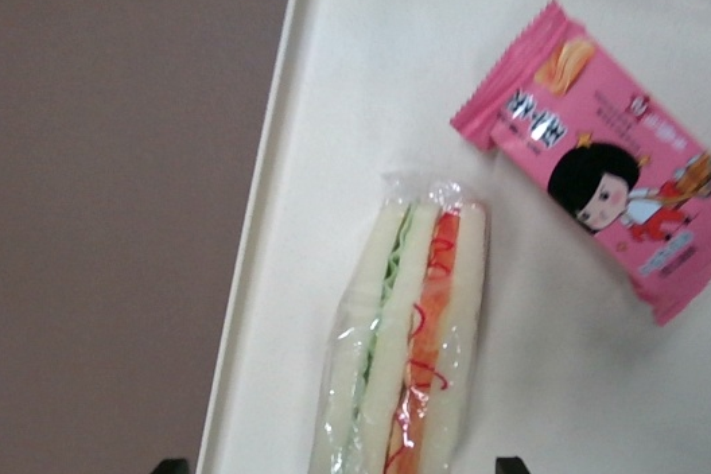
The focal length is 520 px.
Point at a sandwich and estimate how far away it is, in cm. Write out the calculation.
Position in the image: (397, 380)
Edges: (323, 370), (467, 394)
Span in the image = √((467 − 323)² + (394 − 370)²) = 146 px
Real span ≈ 6.4 cm
Depth = focal length × real span ÷ span in the image = 520 × 6.4 ÷ 146 = 22.8 cm
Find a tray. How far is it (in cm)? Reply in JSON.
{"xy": [575, 405], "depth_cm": 24.3}
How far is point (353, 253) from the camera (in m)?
0.249
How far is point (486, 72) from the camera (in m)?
0.221
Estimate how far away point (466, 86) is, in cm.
22.4
